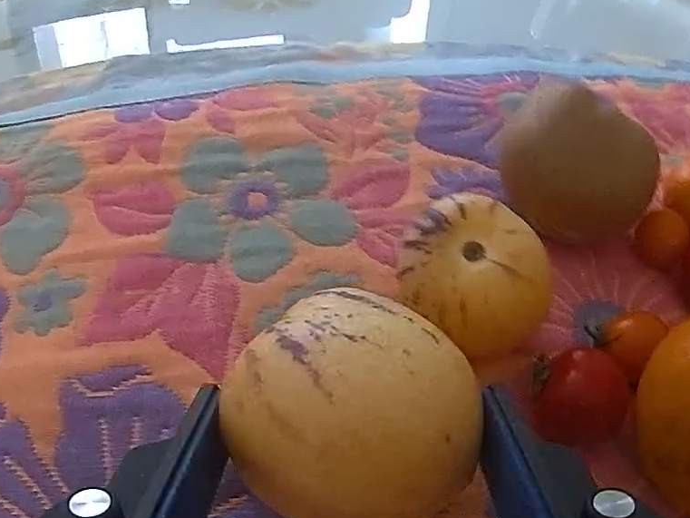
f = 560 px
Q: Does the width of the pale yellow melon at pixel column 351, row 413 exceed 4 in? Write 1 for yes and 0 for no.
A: 0
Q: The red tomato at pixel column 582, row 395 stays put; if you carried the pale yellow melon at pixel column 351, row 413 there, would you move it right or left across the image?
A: right
